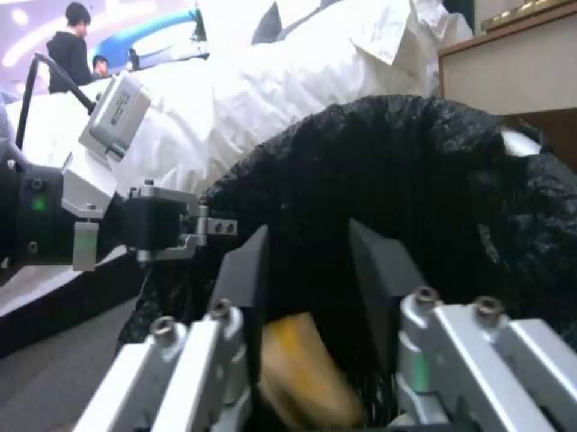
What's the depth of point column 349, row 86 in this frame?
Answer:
roughly 79.5 cm
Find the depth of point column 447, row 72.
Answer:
roughly 87.8 cm
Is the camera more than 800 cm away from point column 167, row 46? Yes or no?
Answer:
no
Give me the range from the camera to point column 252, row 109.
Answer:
roughly 70.8 cm
